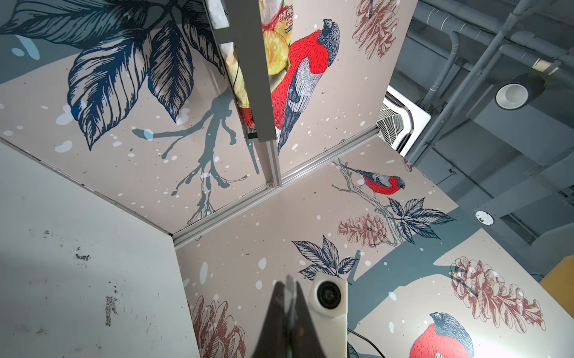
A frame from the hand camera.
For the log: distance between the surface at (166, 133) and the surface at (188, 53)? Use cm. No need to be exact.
18 cm
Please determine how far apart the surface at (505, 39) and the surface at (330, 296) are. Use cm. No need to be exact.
209 cm
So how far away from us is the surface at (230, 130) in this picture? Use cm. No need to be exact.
55 cm
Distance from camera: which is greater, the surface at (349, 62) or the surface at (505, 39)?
the surface at (505, 39)
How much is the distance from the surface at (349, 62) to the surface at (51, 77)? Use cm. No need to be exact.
64 cm
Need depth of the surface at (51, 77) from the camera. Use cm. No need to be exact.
30 cm
